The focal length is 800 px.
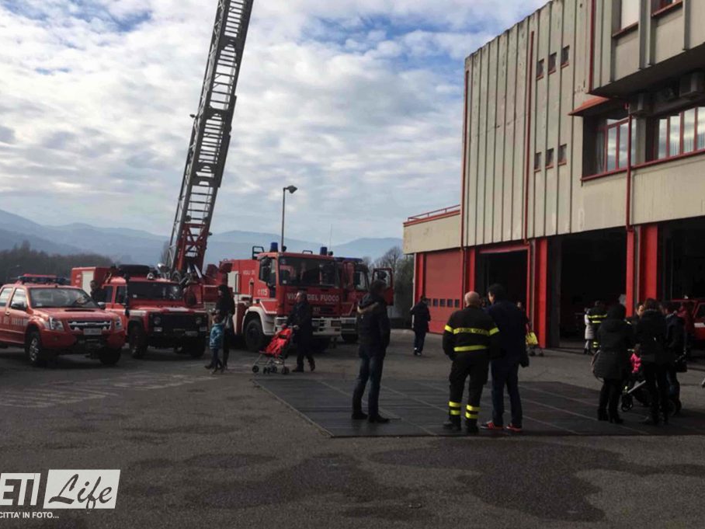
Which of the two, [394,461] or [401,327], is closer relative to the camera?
[394,461]

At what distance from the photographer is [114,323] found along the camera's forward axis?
17023mm

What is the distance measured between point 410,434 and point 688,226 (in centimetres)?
1584

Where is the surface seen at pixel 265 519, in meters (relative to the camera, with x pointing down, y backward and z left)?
(1.86, -5.80, 0.63)

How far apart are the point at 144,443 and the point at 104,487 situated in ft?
6.14

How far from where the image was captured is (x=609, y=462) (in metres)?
8.10

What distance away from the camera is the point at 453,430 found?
9807 mm

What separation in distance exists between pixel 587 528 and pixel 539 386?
384 inches

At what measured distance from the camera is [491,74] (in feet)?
102

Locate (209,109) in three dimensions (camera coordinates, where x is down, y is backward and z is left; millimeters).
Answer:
(-5232, -26900, 4852)

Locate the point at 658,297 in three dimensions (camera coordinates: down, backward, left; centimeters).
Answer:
(87, -2131, -816)

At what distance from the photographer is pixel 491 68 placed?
31.2 metres

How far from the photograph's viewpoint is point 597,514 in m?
6.15

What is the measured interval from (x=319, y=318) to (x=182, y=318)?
3.70 m

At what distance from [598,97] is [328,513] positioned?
20.5 meters

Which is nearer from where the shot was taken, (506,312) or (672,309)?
(506,312)

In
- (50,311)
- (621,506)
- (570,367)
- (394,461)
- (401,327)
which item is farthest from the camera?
(401,327)

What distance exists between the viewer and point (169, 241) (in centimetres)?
2744

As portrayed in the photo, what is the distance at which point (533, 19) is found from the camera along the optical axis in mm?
28098

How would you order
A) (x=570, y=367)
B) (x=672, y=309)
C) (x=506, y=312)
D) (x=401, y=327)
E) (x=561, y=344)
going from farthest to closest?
(x=401, y=327) → (x=561, y=344) → (x=570, y=367) → (x=672, y=309) → (x=506, y=312)

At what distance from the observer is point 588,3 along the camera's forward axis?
24072 millimetres

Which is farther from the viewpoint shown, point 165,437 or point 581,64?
point 581,64

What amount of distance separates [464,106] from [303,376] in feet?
66.1
